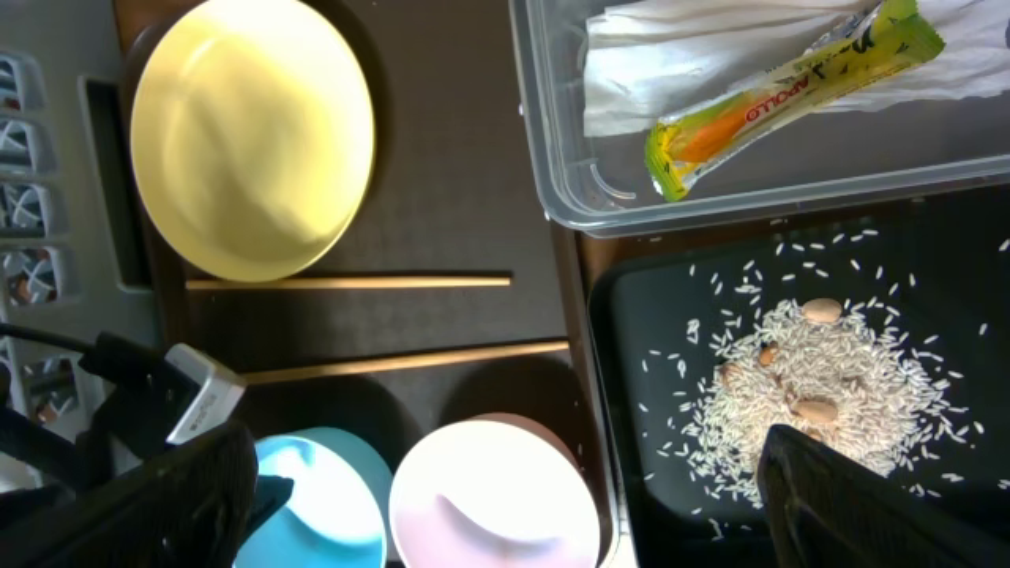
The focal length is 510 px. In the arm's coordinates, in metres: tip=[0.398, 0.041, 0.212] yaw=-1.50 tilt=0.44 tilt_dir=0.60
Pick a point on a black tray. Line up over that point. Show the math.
Black tray: at (938, 243)
Where the gripper would land: (585, 322)
Gap right in the picture ≈ 0.179 m
Gap up in the picture ≈ 0.046 m
Picture right, in the arm's axes = (cos(yaw), sin(yaw)) = (cos(-1.50), sin(-1.50)) = (0.071, -0.997)
Picture up, in the arm's axes = (-sin(yaw), cos(yaw)) = (0.997, 0.071)
Move = gap right × picture right + gap up × picture up = 0.179 × (0.071, -0.997) + 0.046 × (0.997, 0.071) = (0.059, -0.175) m
New position = tip + move = (0.398, 0.041) + (0.059, -0.175) = (0.457, -0.134) m
Length of the move = √(0.059² + (-0.175)²) = 0.185 m
Lined up before the move (within 0.02 m)? 0.185 ≥ 0.02, so no
